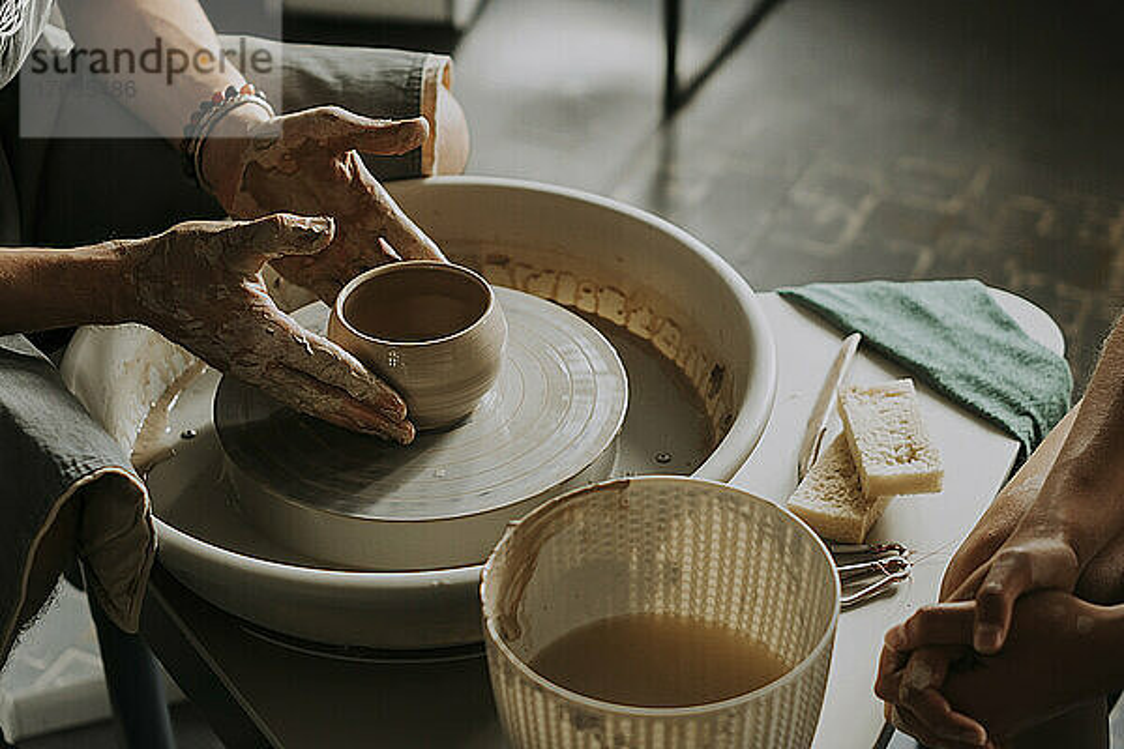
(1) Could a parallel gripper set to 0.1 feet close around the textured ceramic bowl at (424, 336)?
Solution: No
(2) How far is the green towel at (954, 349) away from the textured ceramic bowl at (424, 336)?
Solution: Around 1.2 feet
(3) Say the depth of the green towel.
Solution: Around 4.5 feet
